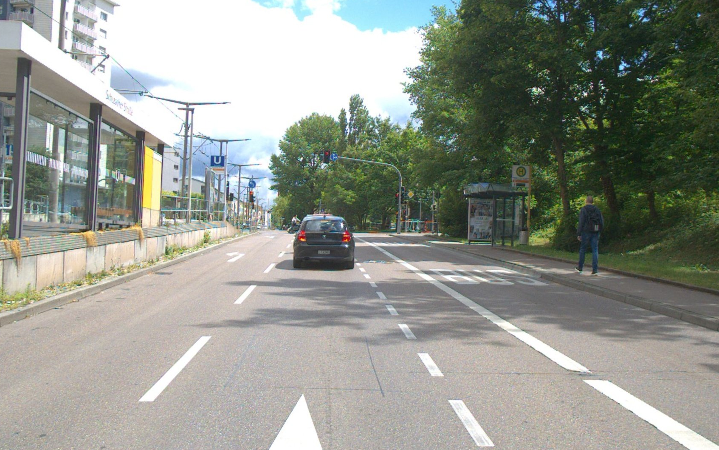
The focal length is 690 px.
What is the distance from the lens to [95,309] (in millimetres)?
10538

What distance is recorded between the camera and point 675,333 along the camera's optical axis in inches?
370

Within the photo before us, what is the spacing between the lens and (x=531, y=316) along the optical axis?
10711 mm

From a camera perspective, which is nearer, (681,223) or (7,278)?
(7,278)

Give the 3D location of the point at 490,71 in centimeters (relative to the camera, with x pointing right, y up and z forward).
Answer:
(543, 606, 2841)

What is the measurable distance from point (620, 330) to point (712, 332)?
4.09ft

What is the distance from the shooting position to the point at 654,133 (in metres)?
27.8

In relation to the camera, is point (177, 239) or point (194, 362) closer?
point (194, 362)

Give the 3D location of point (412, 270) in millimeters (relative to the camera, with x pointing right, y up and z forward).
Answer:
(1456, -1194, 18883)

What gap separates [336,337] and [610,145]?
28.0 meters

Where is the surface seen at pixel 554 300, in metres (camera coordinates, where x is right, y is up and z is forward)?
(3.60, -1.32, 12.76)

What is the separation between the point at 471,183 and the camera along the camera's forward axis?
3868cm

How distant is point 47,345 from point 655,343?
728cm

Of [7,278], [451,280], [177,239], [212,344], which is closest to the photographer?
[212,344]

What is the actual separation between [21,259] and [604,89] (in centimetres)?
2394

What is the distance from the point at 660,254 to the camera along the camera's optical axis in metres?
23.4

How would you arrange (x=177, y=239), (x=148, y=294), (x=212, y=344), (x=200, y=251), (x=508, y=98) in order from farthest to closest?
(x=508, y=98)
(x=200, y=251)
(x=177, y=239)
(x=148, y=294)
(x=212, y=344)

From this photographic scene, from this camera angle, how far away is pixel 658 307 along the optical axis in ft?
38.5

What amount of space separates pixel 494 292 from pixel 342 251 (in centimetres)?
544

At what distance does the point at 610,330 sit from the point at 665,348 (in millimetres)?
1333

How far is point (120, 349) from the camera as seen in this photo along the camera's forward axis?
297 inches

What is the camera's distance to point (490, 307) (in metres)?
11.7

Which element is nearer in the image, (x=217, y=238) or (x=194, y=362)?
(x=194, y=362)
